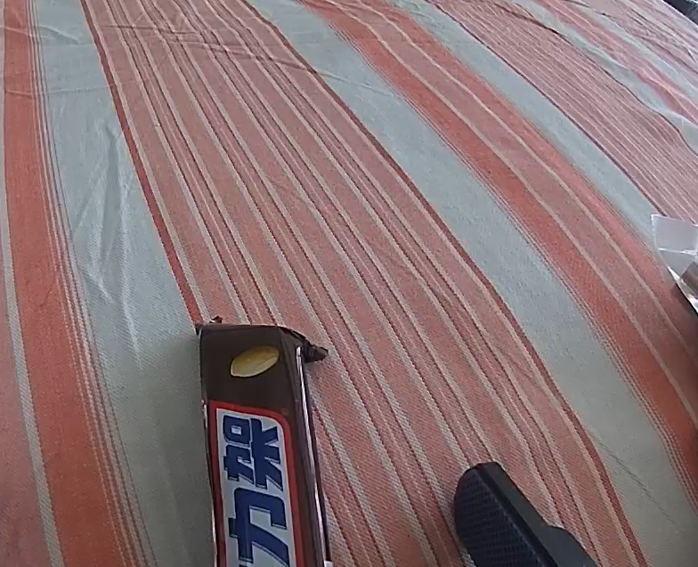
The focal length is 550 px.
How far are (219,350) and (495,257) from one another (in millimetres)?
93

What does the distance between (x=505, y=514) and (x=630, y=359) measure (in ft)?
0.28

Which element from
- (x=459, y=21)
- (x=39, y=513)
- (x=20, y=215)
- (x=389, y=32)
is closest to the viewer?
(x=39, y=513)

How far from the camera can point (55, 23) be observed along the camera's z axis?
0.734ft

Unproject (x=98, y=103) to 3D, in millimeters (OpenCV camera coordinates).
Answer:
(-91, -69, 182)

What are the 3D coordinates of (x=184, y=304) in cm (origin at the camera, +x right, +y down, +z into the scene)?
(-4.1, 0.5, 13.3)

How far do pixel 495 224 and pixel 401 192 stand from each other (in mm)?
32

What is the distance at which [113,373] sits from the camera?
0.12 m

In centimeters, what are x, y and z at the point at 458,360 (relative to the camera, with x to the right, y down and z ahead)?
(2.9, 1.9, 13.8)

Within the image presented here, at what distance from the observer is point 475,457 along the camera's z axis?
0.12m

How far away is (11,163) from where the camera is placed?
0.510 feet

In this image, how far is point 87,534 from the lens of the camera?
3.66 inches

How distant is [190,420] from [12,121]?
139 millimetres

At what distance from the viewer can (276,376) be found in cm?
10.5

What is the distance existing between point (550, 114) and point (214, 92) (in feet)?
0.48

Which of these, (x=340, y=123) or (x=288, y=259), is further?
(x=340, y=123)

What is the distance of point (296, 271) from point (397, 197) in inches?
1.82

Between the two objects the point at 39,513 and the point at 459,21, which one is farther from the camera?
the point at 459,21

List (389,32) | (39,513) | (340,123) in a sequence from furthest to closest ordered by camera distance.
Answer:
(389,32)
(340,123)
(39,513)

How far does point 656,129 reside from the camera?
0.25 meters

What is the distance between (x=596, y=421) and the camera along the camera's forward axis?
5.28 inches

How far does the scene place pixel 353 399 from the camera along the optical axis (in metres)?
0.12
